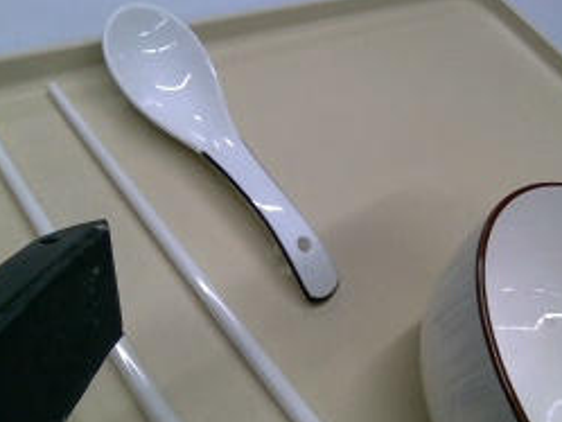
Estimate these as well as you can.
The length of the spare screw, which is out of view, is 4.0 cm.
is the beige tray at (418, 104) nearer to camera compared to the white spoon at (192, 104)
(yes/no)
No
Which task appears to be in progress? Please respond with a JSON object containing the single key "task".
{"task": "handling tableware on a tray"}
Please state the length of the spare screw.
The spare screw is 4.0 cm long.
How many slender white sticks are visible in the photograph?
Two sticks
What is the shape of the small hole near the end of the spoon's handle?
Round
